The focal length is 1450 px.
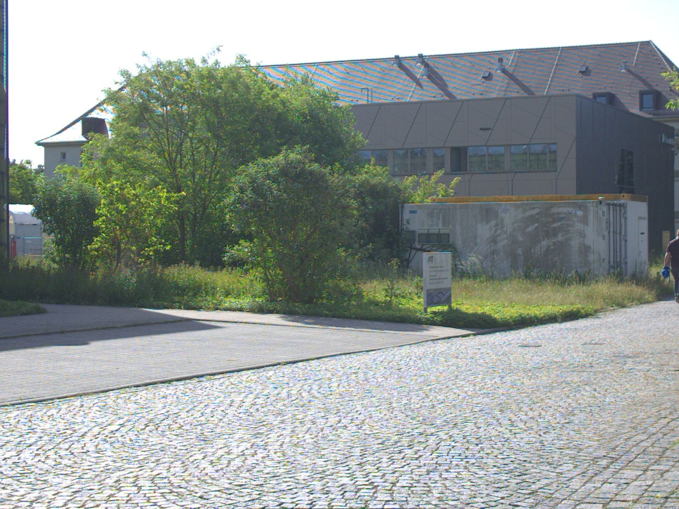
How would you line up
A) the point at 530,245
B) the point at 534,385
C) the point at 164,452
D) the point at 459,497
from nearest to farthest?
the point at 459,497
the point at 164,452
the point at 534,385
the point at 530,245

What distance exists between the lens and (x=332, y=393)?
555 inches

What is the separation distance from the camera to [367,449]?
10.2 m

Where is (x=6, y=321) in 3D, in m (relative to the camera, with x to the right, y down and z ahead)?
(-5.36, 1.07, 23.43)

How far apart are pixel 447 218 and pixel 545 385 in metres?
26.7

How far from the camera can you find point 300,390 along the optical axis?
14383mm

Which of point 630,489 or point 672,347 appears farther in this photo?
point 672,347

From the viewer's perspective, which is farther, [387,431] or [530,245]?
[530,245]

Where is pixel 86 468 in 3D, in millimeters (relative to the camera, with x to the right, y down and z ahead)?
(-1616, 1354, 9288)

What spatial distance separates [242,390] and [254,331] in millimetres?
8356

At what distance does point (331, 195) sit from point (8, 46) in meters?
12.3

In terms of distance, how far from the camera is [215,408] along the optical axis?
41.9ft

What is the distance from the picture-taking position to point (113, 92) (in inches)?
1770

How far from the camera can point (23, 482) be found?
8804 millimetres

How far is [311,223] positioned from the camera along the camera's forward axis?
92.6 feet

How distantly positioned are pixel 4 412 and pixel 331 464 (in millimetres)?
4174

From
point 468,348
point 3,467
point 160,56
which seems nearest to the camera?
point 3,467

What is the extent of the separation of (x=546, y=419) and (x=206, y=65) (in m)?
32.5

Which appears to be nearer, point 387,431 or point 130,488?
point 130,488

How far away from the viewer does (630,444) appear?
1062cm

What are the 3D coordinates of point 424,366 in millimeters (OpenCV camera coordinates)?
(1008, 1317, 17252)

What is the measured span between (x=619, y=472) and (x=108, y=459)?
133 inches

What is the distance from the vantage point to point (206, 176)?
145 feet
